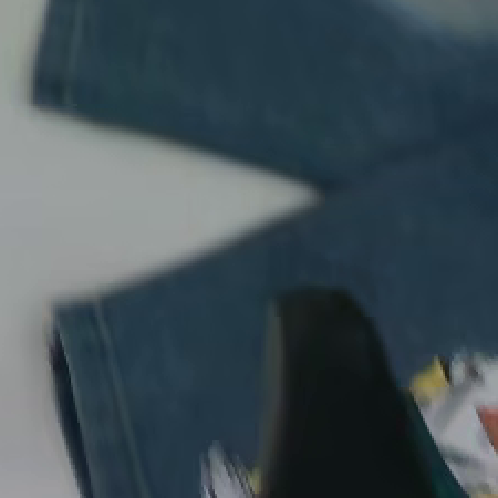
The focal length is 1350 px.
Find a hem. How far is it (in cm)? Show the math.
Pixel: (83, 368)
Edge pixels: (75, 466), (136, 448)
Apparent size = √((136 − 75)² + (466 − 448)²) = 64 px
True size ≈ 2.4 cm
Depth = focal length × true size ÷ apparent size = 1350 × 2.4 ÷ 64 = 50.6 cm
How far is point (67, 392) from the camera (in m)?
0.529
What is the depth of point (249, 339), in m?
0.545
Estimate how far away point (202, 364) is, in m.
0.537
